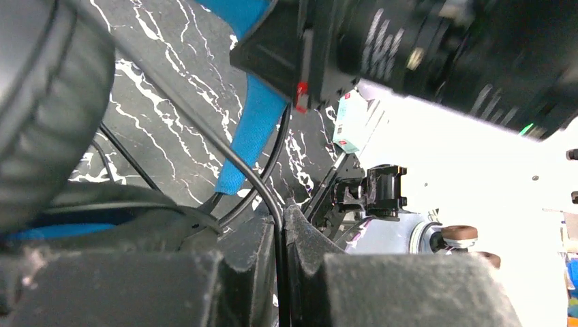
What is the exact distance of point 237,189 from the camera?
0.711ft

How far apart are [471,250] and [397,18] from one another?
0.783 meters

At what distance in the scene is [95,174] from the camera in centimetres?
29.2

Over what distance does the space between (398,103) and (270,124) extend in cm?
56.8

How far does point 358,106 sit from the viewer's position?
0.597 metres

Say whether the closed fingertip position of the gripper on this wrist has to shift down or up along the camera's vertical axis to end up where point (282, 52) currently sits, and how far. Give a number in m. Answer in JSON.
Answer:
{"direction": "up", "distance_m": 0.092}

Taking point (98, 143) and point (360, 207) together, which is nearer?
point (98, 143)

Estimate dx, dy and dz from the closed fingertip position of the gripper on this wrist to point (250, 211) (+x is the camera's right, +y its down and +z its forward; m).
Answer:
(-0.045, 0.047, 0.272)

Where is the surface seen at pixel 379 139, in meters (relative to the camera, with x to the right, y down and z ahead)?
(0.228, -0.063, 0.701)

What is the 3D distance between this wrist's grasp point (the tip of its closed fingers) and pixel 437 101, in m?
0.092

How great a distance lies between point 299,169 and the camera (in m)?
0.502

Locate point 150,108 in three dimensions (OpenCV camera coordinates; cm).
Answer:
(-15.3, -6.6, 33.7)

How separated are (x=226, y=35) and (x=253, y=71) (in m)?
0.248

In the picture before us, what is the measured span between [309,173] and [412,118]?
0.344 metres

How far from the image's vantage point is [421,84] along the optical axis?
0.466 ft

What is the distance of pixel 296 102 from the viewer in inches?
7.17

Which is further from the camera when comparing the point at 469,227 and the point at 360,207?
the point at 469,227

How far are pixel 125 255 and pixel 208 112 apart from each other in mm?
375

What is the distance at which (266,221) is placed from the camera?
0.107 meters

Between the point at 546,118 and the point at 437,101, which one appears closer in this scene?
the point at 546,118

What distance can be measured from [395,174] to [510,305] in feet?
1.423

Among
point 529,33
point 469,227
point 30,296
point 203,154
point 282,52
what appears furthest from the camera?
point 469,227

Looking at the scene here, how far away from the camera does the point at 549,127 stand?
0.119 meters

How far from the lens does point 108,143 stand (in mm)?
303

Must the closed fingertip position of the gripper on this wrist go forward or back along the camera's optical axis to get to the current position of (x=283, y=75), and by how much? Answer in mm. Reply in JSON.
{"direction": "forward", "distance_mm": 46}

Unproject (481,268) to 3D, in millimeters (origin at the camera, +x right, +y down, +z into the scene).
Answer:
(22, 11, 33)

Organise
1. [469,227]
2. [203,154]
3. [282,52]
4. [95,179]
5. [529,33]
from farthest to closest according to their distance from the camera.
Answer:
1. [469,227]
2. [203,154]
3. [95,179]
4. [282,52]
5. [529,33]
